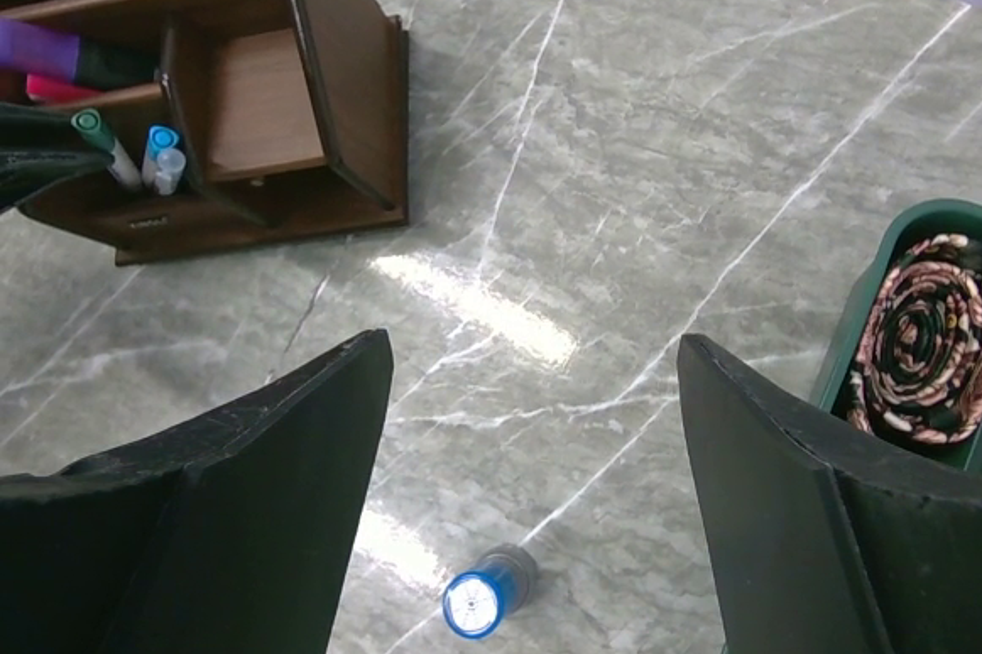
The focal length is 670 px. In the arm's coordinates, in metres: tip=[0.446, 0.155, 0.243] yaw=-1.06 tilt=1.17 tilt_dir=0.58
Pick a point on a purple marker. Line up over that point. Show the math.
Purple marker: pixel (31, 49)
Spot straight below the gripper: (616, 414)
Error right in the image ≈ -0.275 m
Error up in the image ≈ 0.169 m
Image right, in the arm's axes = (cos(yaw), sin(yaw)) = (cos(-1.06), sin(-1.06)) = (0.489, -0.872)
Image up, in the arm's axes = (-sin(yaw), cos(yaw)) = (0.872, 0.489)
Move = error right · image right + error up · image up = -0.275 · (0.489, -0.872) + 0.169 · (0.872, 0.489) = (0.013, 0.322) m
Goal = tip + move = (0.446, 0.155) + (0.013, 0.322) = (0.459, 0.477) m
Length of the move = √(0.013² + 0.322²) = 0.322 m
Lined up before the move (within 0.02 m)? 0.322 ≥ 0.02, so no
